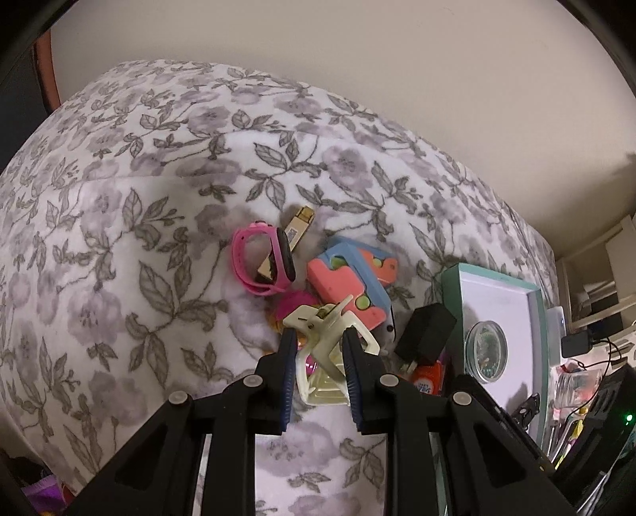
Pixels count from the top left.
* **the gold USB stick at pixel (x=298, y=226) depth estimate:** 213 millimetres.
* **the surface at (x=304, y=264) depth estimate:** 221 millimetres.
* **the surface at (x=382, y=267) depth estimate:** 218 millimetres.
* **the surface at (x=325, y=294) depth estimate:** 183 millimetres.
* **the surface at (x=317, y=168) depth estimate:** 269 millimetres.
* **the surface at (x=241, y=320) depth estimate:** 190 millimetres.
